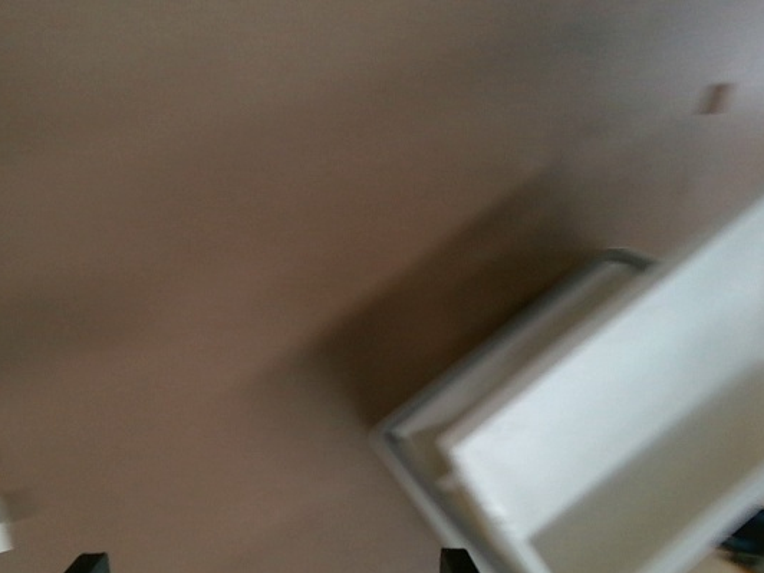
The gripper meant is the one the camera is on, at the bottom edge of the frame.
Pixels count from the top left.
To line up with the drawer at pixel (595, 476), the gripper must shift right.
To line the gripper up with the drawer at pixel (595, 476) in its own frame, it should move 20.5 cm right and 4.3 cm down.
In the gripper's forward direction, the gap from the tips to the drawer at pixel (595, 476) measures 21.5 cm.
